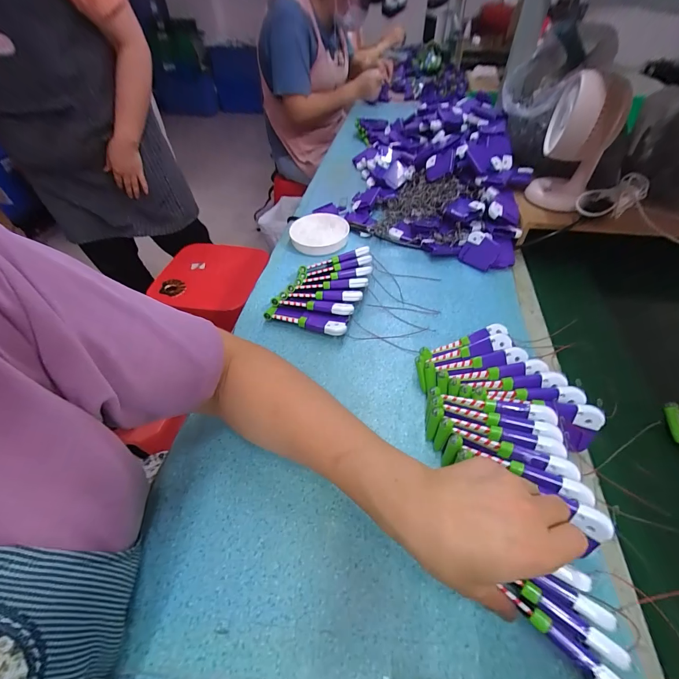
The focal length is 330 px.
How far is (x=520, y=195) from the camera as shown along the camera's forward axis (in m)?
0.607

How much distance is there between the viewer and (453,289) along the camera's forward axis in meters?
0.521

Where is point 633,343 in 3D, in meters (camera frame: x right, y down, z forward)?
(0.585, 0.007, 0.653)

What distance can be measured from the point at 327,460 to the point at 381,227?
49.5 cm

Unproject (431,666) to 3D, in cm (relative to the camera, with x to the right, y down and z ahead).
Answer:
(6.7, 23.9, 23.9)

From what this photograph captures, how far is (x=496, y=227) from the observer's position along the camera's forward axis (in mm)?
556

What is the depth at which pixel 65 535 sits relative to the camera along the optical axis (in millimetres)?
185

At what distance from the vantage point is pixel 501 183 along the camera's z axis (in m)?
0.589

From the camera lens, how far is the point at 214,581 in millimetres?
277

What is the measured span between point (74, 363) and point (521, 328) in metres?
0.490

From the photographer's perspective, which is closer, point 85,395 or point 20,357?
point 20,357

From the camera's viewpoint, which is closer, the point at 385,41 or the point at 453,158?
the point at 453,158

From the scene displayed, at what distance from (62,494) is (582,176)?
0.768 m

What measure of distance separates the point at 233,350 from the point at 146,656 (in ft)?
0.791

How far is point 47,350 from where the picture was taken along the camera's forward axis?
0.567 feet

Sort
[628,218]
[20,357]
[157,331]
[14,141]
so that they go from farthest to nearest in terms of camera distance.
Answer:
[14,141] > [628,218] > [157,331] > [20,357]

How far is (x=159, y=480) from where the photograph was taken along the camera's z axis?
335 mm

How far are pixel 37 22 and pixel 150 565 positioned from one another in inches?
38.41

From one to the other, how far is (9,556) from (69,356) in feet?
0.318

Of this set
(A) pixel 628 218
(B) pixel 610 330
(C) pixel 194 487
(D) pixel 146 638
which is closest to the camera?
(D) pixel 146 638

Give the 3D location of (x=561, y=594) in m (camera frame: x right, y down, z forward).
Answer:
(0.153, 0.176, 0.226)

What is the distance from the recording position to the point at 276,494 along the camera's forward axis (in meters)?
0.323

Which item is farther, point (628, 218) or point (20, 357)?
point (628, 218)
